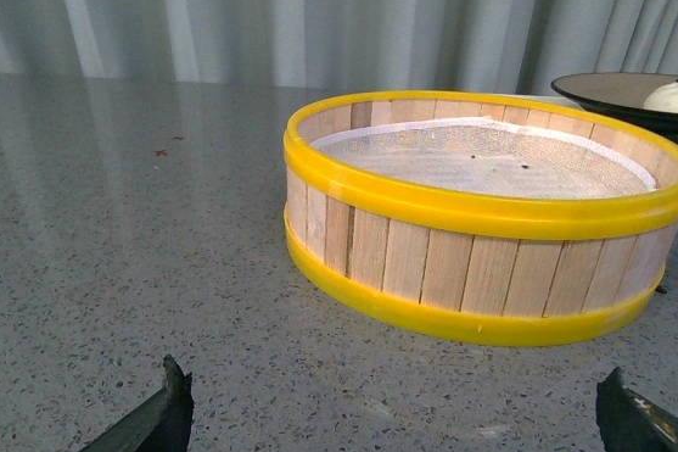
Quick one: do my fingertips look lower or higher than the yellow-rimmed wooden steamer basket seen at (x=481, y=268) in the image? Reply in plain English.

The fingertips are lower in the image.

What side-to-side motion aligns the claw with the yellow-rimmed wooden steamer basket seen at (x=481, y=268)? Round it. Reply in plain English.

To line the gripper up with the yellow-rimmed wooden steamer basket seen at (x=481, y=268), it needs to move 2 inches right.

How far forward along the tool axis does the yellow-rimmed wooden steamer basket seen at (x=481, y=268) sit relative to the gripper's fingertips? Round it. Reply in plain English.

Along where the gripper points, the separation between its tips and the yellow-rimmed wooden steamer basket seen at (x=481, y=268) is 4 inches.

